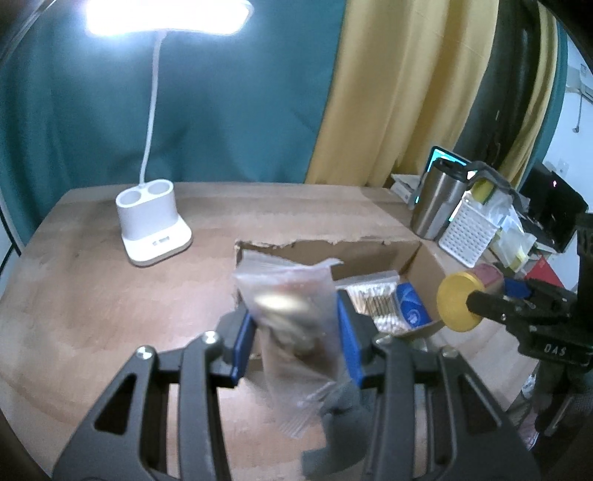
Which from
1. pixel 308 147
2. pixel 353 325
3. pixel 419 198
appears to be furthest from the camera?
pixel 308 147

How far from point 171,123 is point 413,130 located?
59.6 centimetres

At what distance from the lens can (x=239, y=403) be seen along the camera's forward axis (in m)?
0.17

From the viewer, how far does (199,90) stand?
0.31 meters

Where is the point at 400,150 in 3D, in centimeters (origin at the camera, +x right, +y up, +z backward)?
(29.5, 24.8, -54.8)

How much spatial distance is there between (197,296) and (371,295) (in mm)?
201

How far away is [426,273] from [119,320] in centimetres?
39.8

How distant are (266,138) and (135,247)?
310mm

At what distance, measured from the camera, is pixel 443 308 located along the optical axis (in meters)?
0.17

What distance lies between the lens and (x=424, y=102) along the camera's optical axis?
1.498ft

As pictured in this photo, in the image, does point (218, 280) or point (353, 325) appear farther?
point (218, 280)

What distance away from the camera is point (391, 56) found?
30.3cm

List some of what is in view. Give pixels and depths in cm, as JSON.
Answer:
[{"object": "blue packet", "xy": [411, 307], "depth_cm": 25.3}, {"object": "open cardboard box", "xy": [370, 248], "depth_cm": 27.3}]

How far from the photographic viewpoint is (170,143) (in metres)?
0.37

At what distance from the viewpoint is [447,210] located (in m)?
0.37

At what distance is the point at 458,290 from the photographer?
15.4cm

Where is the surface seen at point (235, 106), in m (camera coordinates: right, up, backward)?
(-0.105, 0.242, -0.350)

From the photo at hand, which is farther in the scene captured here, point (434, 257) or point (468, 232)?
point (468, 232)
